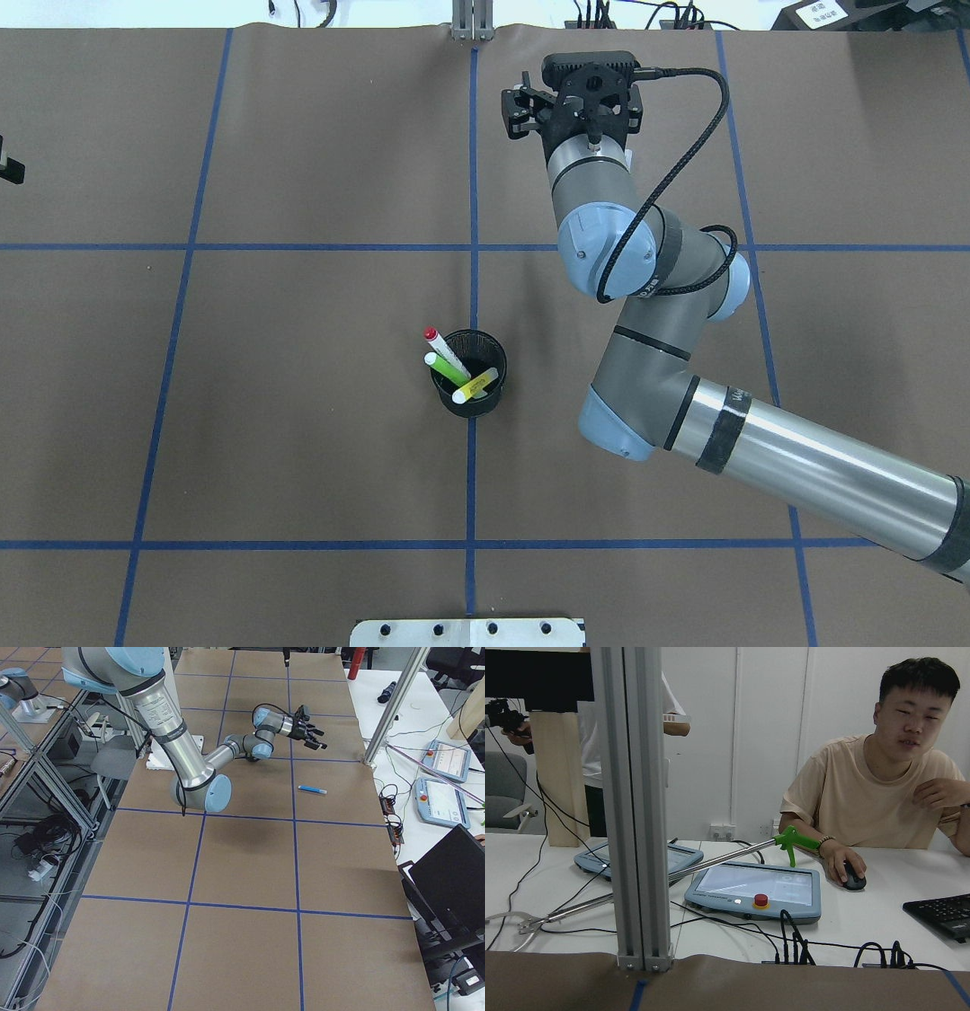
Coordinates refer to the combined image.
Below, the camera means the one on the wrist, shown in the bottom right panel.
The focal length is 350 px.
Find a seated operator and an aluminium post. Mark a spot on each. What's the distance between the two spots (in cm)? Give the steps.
Seated operator: at (894, 806), depth ~ 109.3 cm
Aluminium post: at (640, 799), depth ~ 37.7 cm
Offset across the image ~ 61.6 cm
Depth offset = 109.3 - 37.7 = 71.6 cm
Distance = sqrt(offset across the image**2 + depth offset**2) = sqrt(61.6**2 + 71.6**2) = 94.5 cm
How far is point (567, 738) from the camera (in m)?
0.986
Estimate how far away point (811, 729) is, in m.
2.175
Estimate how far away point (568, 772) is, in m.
1.016
